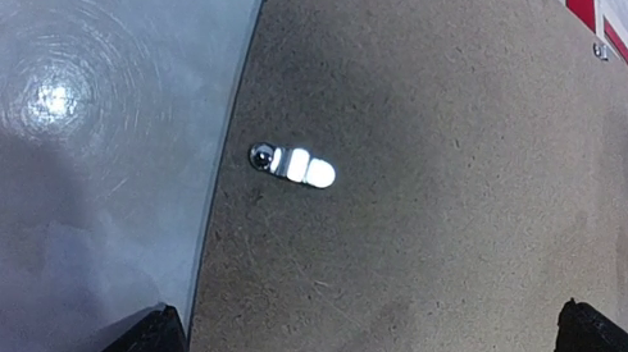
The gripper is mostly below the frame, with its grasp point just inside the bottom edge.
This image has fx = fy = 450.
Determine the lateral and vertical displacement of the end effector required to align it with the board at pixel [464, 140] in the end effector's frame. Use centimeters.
3.6 cm right and 0.9 cm up
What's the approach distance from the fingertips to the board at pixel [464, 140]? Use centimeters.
7.7 cm
